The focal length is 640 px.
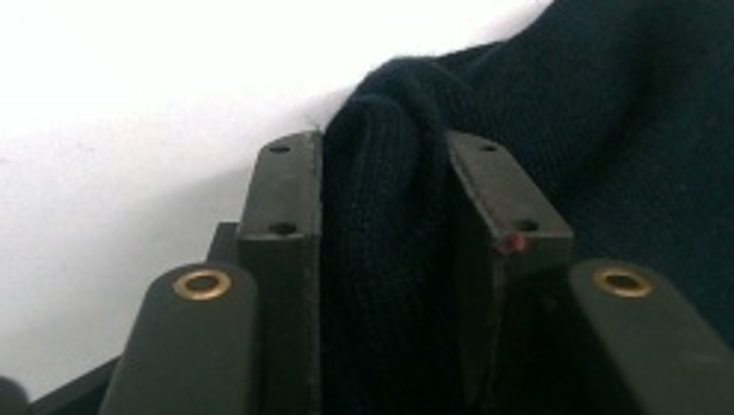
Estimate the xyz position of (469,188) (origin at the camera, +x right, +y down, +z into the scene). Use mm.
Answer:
(15, -3, 94)

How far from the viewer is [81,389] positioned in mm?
67

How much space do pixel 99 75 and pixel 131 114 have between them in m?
0.01

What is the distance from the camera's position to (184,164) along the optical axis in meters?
0.12

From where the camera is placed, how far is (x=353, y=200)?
4.04 inches

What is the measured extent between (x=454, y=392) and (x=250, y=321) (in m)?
0.04

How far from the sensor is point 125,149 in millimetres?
122

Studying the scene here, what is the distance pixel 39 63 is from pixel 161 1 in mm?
29

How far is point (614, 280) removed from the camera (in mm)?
77

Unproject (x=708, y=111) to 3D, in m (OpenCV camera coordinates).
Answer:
(0.075, -0.021, 0.145)

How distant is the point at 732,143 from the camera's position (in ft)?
0.48

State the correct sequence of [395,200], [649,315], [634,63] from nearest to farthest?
[649,315] → [395,200] → [634,63]

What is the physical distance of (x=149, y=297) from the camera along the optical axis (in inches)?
2.80

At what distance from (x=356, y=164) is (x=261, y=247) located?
3.1 cm

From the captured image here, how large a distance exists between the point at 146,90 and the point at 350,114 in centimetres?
4.5

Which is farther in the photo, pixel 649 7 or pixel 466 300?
pixel 649 7

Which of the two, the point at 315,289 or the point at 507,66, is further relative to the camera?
the point at 507,66

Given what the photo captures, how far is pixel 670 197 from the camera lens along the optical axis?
0.443ft

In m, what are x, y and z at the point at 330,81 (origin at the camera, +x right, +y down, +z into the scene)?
(-0.008, -0.027, 0.142)

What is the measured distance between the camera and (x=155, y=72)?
131 millimetres

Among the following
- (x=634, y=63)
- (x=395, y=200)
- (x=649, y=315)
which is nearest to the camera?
(x=649, y=315)

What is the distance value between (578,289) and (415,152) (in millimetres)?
43
